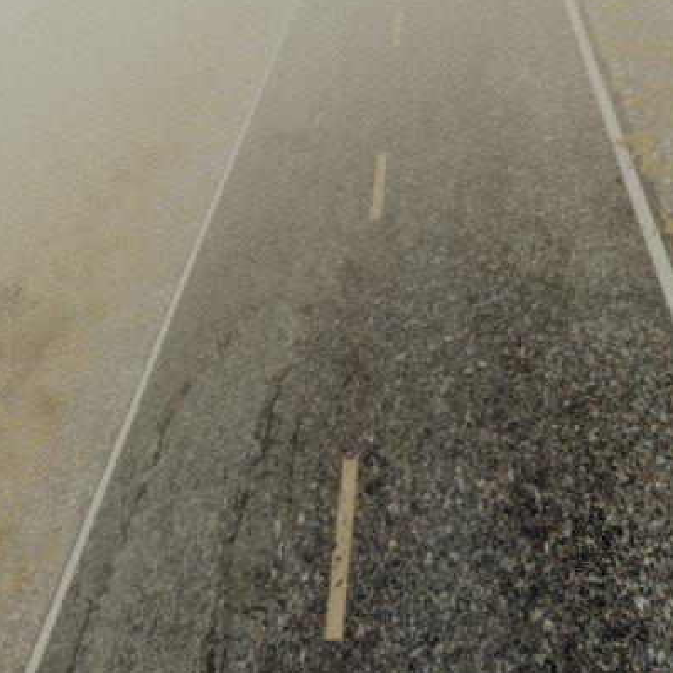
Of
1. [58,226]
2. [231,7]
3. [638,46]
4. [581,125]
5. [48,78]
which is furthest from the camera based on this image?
[48,78]

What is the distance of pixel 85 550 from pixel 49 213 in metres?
9.08

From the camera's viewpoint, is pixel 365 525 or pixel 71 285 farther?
pixel 71 285

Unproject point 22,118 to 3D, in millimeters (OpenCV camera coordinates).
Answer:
(-10256, -7177, 19668)

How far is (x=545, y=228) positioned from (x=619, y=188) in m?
1.14

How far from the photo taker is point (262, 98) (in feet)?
44.2

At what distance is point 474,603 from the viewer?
4435 mm

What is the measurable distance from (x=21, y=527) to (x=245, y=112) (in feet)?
33.3

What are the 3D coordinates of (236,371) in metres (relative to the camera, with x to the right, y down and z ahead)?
(-1.32, 0.50, 7.61)

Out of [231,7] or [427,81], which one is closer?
[427,81]

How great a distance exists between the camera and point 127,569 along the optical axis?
6356mm

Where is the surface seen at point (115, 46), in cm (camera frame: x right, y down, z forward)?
(-821, -1097, 2216)

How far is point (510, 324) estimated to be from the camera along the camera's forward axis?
611 centimetres

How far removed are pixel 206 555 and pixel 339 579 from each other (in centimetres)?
166

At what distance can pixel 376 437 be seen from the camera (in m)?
5.90

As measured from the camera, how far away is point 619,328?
5.52m

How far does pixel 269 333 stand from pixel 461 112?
5180mm

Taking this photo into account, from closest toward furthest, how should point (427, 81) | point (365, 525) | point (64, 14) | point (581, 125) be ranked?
point (365, 525), point (581, 125), point (427, 81), point (64, 14)

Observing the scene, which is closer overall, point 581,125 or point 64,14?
point 581,125

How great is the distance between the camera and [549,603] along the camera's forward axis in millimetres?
4199

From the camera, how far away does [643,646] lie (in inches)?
148

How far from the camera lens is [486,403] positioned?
5.59m

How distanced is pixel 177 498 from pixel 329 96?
29.1 ft
